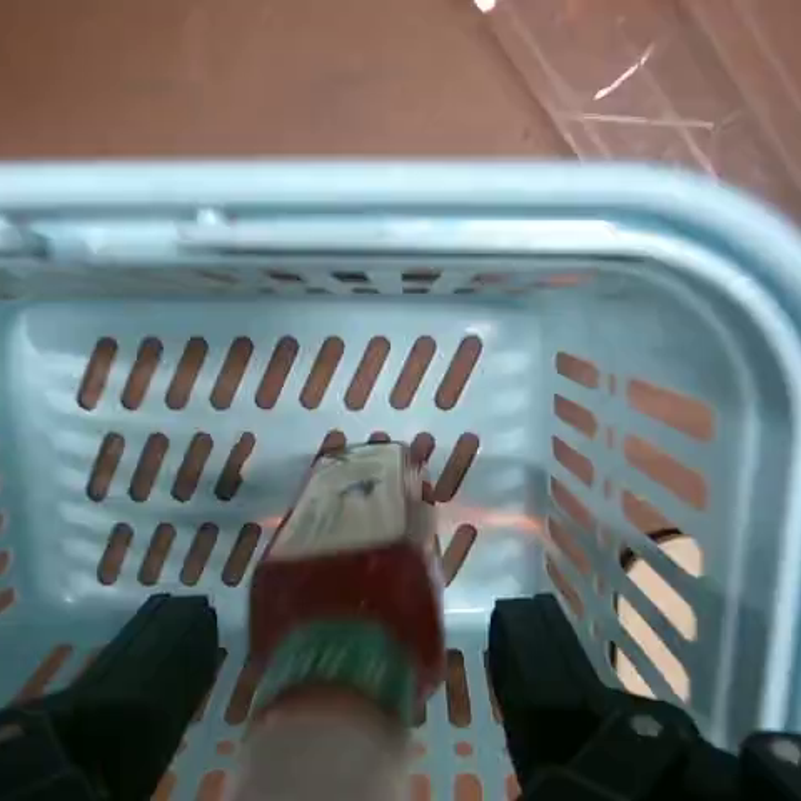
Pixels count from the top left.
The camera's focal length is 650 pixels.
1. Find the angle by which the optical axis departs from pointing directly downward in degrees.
10
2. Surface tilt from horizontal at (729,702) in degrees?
71
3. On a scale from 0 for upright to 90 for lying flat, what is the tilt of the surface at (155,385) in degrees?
89
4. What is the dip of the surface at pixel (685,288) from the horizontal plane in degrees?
82
